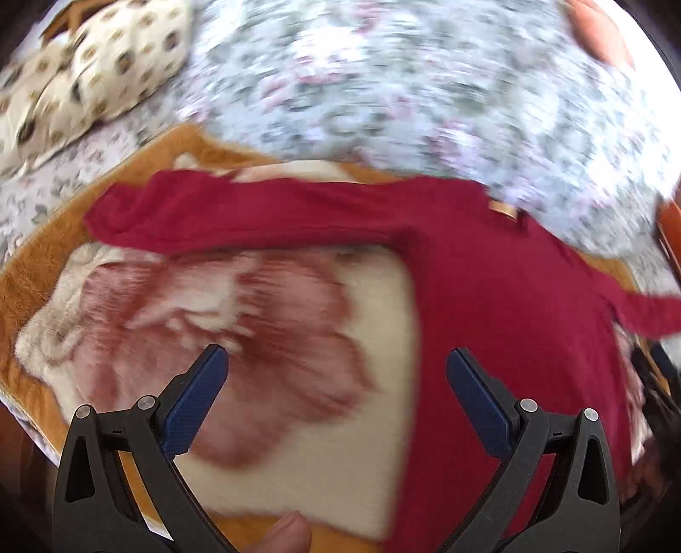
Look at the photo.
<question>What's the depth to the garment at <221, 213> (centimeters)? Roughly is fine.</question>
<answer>25 centimeters.</answer>
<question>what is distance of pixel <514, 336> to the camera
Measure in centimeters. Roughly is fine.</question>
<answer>20 centimeters.</answer>
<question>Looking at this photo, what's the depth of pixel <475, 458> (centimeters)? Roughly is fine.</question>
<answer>13 centimeters.</answer>
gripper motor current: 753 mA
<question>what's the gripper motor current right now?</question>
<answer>753 mA</answer>
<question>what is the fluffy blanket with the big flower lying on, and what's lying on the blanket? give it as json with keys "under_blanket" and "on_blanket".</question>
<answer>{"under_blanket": "floral sheet", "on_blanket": "dark red long-sleeved shirt"}</answer>
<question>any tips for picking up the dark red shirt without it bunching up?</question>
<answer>pinch an edge and lift slowly</answer>
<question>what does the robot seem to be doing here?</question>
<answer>probably folding or spreading out clothing</answer>
